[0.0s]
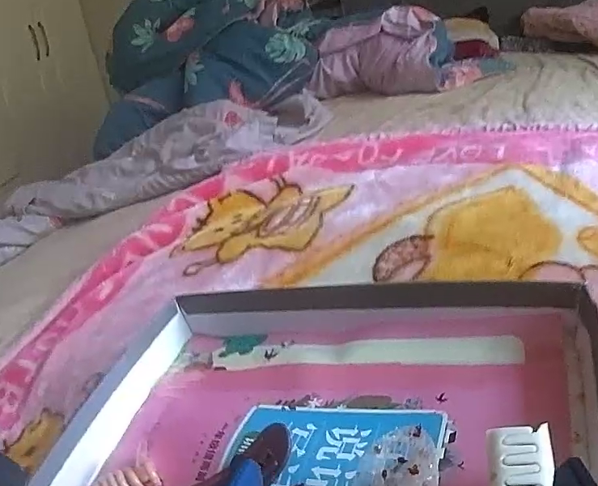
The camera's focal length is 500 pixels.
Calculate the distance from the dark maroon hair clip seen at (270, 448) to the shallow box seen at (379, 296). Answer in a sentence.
The direct distance between the dark maroon hair clip seen at (270, 448) and the shallow box seen at (379, 296) works out to 12.7 centimeters.
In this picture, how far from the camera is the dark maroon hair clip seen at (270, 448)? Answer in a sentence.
From the viewpoint of this photo, the dark maroon hair clip seen at (270, 448) is 24.2 centimeters away.
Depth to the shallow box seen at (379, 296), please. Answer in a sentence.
The distance from the camera to the shallow box seen at (379, 296) comes out to 32.1 centimeters.
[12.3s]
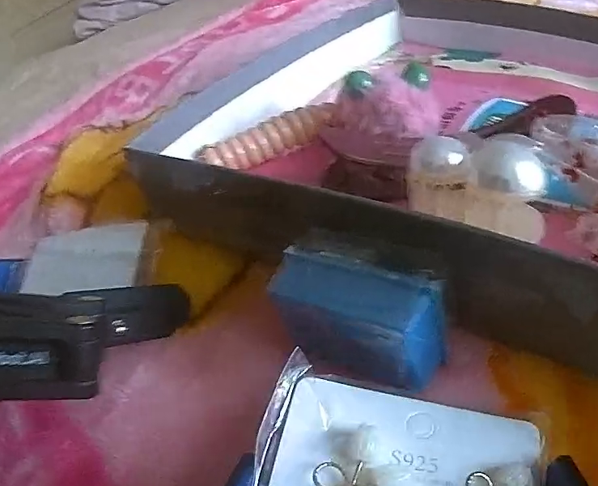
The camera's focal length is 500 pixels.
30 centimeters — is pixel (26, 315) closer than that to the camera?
Yes
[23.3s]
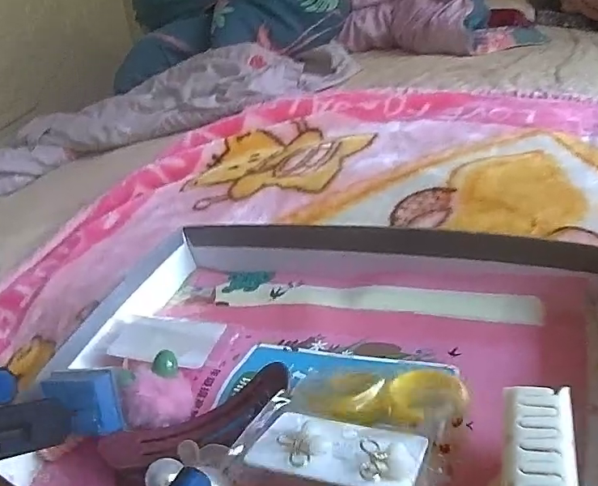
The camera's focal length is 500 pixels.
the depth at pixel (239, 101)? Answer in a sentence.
The distance from the camera to pixel (239, 101) comes out to 88.0 centimeters.
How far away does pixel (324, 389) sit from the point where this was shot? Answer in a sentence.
The camera sees pixel (324, 389) at a depth of 20.7 centimeters.
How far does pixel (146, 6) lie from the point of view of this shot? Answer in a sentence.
The range from the camera to pixel (146, 6) is 132.2 centimeters.
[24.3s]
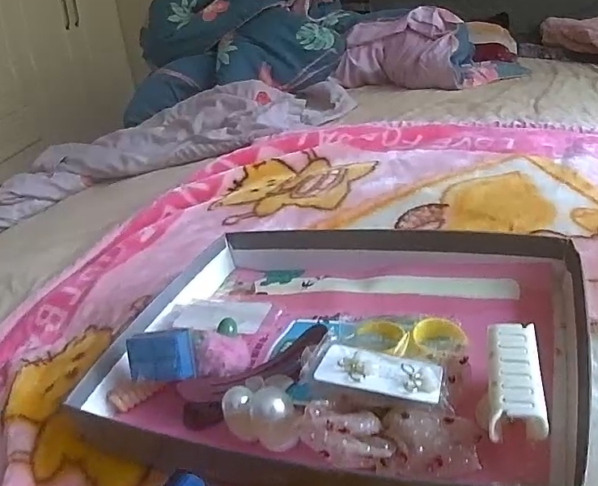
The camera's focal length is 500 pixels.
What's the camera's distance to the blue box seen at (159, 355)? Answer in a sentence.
The estimated depth of the blue box seen at (159, 355) from the camera is 30.0 centimeters.
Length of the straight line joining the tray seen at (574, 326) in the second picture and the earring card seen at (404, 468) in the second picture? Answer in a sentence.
The Euclidean distance from the tray seen at (574, 326) in the second picture to the earring card seen at (404, 468) in the second picture measures 5.4 centimeters.
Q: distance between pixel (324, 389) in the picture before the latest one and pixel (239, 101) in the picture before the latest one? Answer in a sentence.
From pixel (324, 389) in the picture before the latest one to pixel (239, 101) in the picture before the latest one it is 75.6 centimeters.
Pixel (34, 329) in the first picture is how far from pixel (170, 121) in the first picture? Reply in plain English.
Straight-line distance, pixel (170, 121) in the first picture to pixel (34, 329) in the first picture: 70.0 centimeters.
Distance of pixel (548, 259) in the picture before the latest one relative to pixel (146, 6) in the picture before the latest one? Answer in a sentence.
A straight line from pixel (146, 6) in the picture before the latest one to pixel (548, 259) in the picture before the latest one would be 142.6 centimeters long.
